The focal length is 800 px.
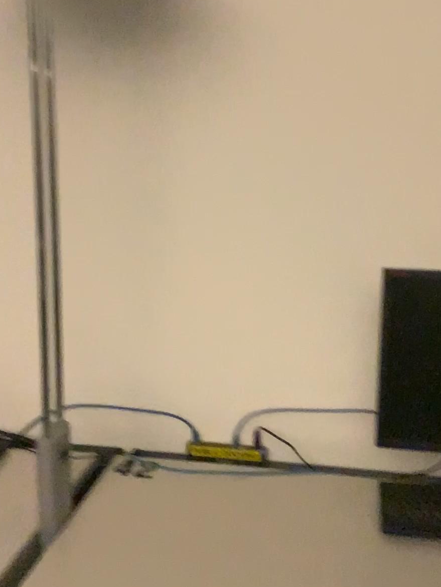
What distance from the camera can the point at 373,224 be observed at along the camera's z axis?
69.9 inches

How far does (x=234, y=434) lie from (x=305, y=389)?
0.21 m

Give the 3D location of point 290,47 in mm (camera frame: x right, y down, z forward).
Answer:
(152, -534, 1713)

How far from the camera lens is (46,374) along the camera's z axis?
5.44 ft

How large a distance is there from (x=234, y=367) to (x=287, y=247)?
32 cm

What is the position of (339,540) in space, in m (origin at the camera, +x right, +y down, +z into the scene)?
(0.22, 0.46, 1.52)

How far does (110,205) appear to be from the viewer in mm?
1878

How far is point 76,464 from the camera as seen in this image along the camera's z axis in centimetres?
188

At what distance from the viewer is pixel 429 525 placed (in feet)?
5.02

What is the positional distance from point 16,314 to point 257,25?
0.91m

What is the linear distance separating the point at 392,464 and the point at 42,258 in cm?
96

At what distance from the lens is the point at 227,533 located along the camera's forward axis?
5.06 feet

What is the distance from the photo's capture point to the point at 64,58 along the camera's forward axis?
182 cm

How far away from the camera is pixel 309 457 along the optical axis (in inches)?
75.5

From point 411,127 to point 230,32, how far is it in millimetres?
444

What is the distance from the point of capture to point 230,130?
1.78 metres

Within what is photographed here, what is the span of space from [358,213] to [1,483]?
3.18 feet

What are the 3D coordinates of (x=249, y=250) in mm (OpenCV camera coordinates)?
(67, -99, 1846)
